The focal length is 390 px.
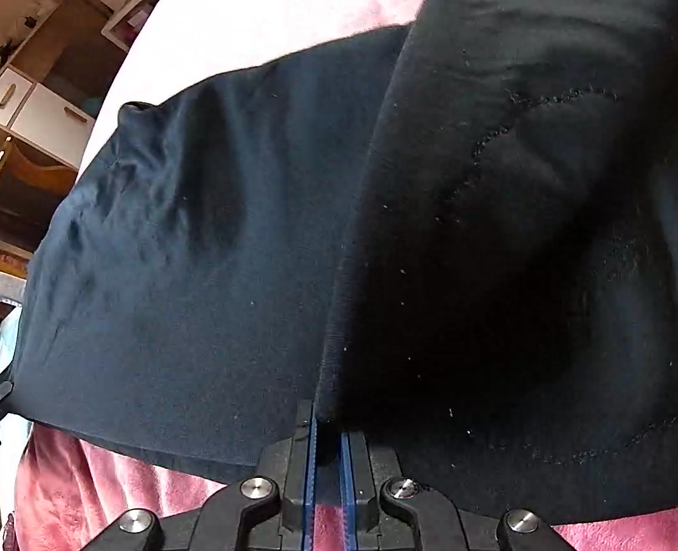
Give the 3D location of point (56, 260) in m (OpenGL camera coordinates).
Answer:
(-0.254, 0.018, -0.282)

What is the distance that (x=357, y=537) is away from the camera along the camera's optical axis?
64 mm

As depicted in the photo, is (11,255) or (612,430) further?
(11,255)

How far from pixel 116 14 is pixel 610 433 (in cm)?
201.6

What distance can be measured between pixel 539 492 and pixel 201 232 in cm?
19.8

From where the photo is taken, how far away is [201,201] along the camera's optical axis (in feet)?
0.686

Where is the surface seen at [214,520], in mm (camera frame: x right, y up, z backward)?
(-24, -48, -63)

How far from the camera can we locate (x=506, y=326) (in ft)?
0.394

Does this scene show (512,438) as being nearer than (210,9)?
Yes

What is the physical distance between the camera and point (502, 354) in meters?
0.119

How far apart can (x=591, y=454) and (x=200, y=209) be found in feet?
0.711

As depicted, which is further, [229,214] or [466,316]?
[229,214]

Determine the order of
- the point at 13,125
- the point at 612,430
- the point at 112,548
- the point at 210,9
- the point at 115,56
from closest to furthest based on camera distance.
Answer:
1. the point at 112,548
2. the point at 612,430
3. the point at 210,9
4. the point at 13,125
5. the point at 115,56

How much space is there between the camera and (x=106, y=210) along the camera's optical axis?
260 millimetres

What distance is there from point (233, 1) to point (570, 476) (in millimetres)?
442

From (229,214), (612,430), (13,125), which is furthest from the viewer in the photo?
(13,125)

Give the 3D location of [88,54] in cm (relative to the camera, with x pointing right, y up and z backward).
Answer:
(-131.8, 122.8, -151.7)

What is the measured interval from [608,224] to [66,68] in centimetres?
240.7

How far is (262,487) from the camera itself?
7.4cm

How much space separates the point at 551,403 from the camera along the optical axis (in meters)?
0.109

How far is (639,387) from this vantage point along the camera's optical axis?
9.4cm

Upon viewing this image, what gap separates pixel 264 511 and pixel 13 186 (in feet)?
5.301

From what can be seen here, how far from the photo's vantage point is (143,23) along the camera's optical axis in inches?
52.17
